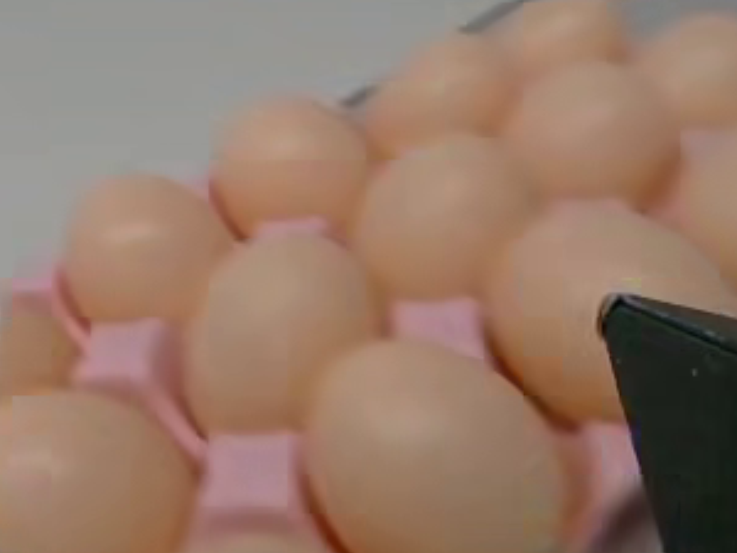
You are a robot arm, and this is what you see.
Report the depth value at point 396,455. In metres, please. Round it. about 0.15 meters
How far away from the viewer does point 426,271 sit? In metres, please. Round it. about 0.20 meters
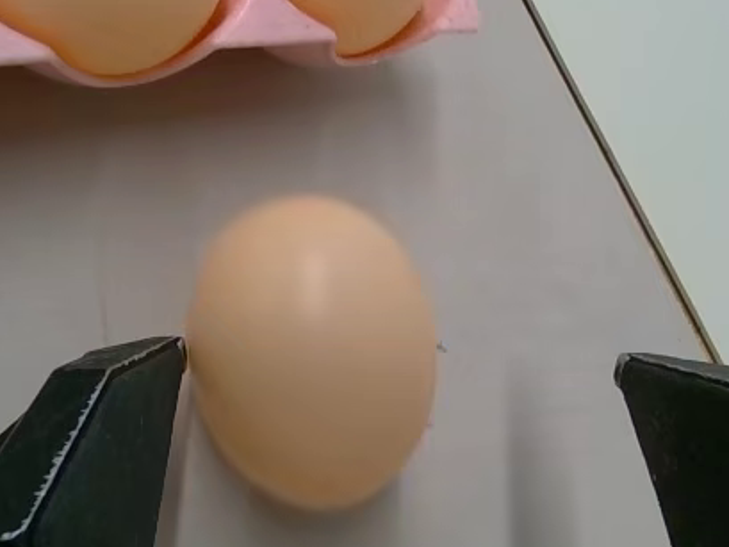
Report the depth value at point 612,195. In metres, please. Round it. about 0.17 meters
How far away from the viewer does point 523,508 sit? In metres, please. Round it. about 0.13 meters
